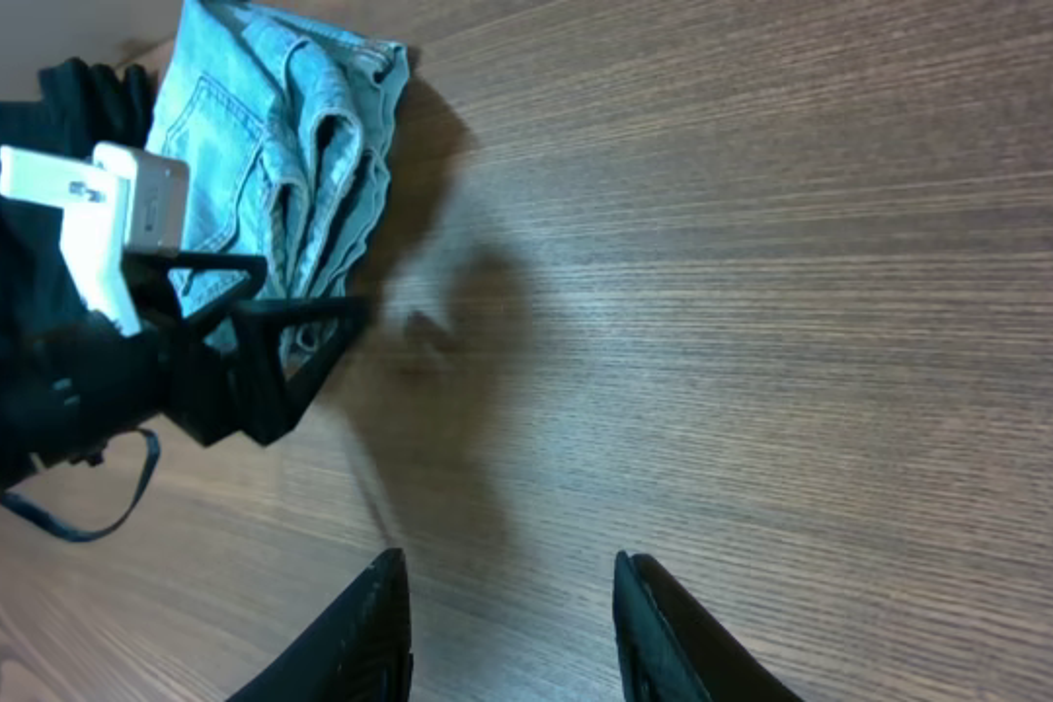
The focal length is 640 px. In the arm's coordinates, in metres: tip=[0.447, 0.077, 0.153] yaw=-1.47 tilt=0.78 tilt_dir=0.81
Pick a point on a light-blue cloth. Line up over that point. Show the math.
Light-blue cloth: pixel (283, 86)
Spot straight below the gripper: (771, 495)
Offset right in the image ~ -0.253 m
Offset up in the image ~ 0.221 m
Image right, in the arm's axes = (cos(yaw), sin(yaw)) = (cos(-1.47), sin(-1.47)) = (0.101, -0.995)
Image up, in the arm's axes = (-sin(yaw), cos(yaw)) = (0.995, 0.101)
Move = offset right * image right + offset up * image up = -0.253 * (0.101, -0.995) + 0.221 * (0.995, 0.101) = (0.194, 0.274) m
Goal = tip + move = (0.447, 0.077) + (0.194, 0.274) = (0.641, 0.351) m
Distance to move = sqrt(0.194**2 + 0.274**2) = 0.336 m
Already lined up (within 0.02 m)? 0.336 >= 0.02, so no
